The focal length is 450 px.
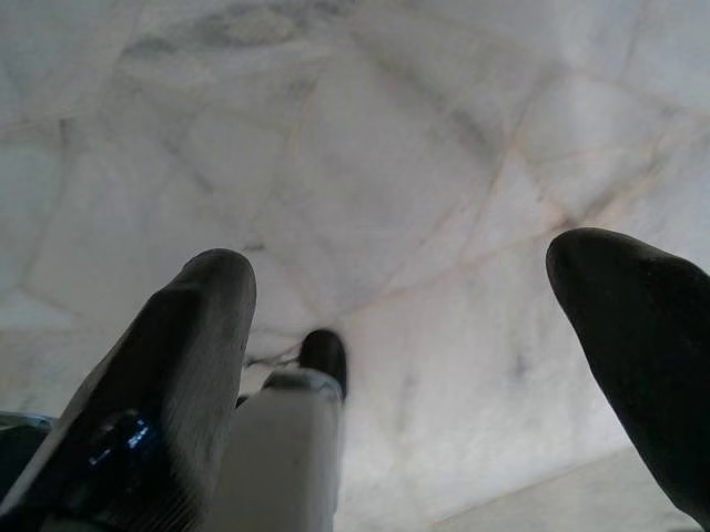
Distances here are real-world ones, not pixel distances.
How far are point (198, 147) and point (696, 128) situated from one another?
0.714m

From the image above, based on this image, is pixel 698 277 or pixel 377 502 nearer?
pixel 698 277

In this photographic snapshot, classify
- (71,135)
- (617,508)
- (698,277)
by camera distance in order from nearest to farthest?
(698,277), (617,508), (71,135)

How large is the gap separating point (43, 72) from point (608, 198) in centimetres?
95.7

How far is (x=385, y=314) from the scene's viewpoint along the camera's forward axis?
63.5 cm

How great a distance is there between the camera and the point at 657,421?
6.8 cm

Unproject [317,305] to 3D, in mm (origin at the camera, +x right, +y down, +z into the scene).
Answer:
(-54, 63, 642)

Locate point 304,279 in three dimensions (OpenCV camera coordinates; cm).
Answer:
(-7.4, 2.6, 64.5)

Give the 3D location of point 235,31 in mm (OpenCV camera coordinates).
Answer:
(-184, -353, 680)

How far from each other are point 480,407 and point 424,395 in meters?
0.080

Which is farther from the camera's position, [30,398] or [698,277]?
[30,398]

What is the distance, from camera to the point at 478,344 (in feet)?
2.049

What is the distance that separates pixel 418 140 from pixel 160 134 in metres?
0.396

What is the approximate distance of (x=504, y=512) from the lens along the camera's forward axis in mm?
614

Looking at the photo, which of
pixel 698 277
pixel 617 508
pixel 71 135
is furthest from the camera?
pixel 71 135

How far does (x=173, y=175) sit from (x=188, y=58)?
0.189 metres

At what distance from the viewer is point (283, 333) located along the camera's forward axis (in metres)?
0.643

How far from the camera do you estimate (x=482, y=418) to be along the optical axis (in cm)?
62.1

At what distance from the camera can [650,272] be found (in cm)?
7.3

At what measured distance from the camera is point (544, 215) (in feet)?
2.053

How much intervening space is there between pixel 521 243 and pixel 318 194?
297 mm

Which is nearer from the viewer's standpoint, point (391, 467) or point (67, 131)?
point (391, 467)

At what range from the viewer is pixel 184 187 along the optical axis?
2.197 ft
